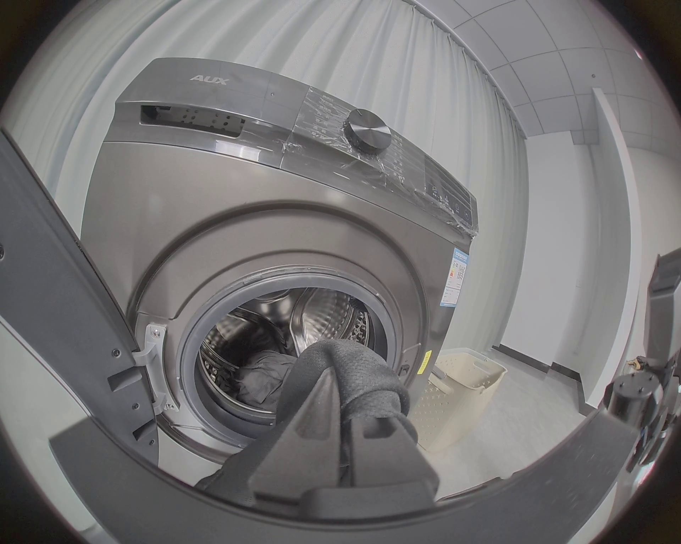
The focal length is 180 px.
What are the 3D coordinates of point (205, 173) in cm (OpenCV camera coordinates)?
(-12.8, -9.3, 13.7)

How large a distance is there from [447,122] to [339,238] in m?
1.208

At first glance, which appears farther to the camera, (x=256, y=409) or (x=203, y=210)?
(x=256, y=409)

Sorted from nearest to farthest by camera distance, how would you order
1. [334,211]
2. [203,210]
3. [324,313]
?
1. [203,210]
2. [334,211]
3. [324,313]

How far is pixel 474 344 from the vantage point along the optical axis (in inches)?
54.67

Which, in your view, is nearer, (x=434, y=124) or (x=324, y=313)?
(x=324, y=313)

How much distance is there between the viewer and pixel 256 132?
0.144 meters

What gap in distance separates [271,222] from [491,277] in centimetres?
172.3

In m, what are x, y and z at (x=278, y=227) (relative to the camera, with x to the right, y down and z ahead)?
(-0.066, -0.047, 0.187)

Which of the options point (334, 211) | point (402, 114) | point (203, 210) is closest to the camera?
point (203, 210)

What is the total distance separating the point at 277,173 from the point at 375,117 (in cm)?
14.2

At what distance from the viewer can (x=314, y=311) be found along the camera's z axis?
0.547m

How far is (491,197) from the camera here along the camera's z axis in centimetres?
109.0

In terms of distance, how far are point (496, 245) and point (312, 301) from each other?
1.556 m

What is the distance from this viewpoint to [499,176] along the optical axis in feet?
3.718

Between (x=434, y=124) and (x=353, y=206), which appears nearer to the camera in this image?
(x=353, y=206)

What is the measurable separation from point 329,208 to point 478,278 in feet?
4.704

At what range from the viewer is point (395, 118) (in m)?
0.684

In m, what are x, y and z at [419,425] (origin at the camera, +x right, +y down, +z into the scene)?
(0.317, 0.623, 0.570)

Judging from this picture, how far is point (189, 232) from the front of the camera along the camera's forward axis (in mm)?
144

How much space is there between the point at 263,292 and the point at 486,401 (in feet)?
3.150

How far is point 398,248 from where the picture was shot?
0.249 meters

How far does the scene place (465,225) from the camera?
0.297 meters
